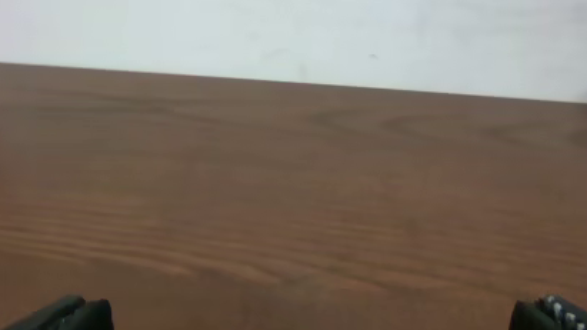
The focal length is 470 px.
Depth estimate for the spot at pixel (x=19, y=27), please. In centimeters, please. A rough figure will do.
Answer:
The depth is 64 centimeters.
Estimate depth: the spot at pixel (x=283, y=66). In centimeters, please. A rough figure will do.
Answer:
Maybe 61 centimeters.
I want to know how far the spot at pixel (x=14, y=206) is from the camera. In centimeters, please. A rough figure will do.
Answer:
It's 39 centimeters away.
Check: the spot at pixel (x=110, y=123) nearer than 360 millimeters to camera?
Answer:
No.
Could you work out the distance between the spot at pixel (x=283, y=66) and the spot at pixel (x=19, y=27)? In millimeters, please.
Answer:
Approximately 363 millimeters.
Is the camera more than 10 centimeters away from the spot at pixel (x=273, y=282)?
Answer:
Yes.
